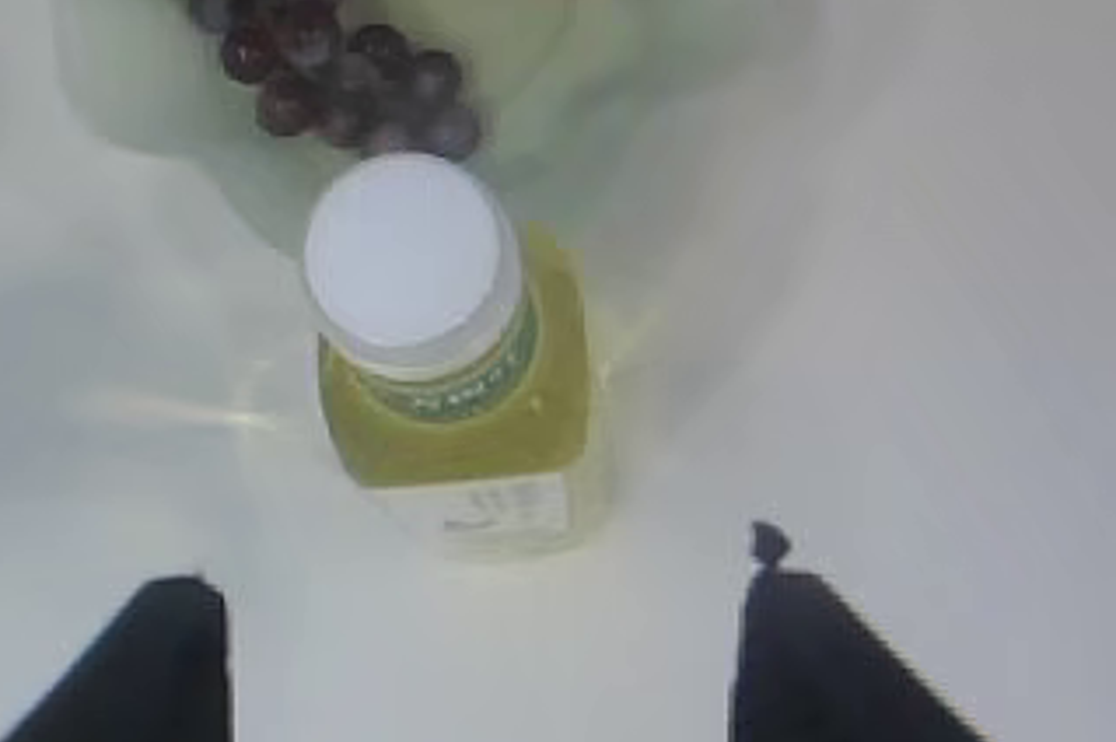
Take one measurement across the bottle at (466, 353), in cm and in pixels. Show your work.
Physical span ~ 5.9 cm
Opposite edges: (321, 372), (584, 339)
Span in the image = sqrt((584 - 321)**2 + (372 - 339)**2) = 265 px
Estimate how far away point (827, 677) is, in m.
0.100
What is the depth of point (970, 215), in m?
0.518
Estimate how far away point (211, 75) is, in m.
0.538
